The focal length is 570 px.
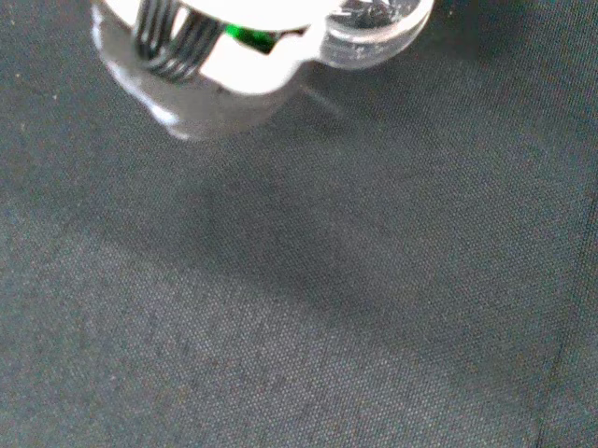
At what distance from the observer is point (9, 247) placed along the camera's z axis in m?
0.15

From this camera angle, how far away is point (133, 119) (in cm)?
15.7

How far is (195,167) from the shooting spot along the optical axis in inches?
6.04

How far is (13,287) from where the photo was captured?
14.4 cm

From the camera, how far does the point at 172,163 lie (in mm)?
153

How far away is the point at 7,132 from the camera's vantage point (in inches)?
6.10

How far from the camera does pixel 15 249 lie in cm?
14.7

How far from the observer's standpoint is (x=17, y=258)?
0.480 ft
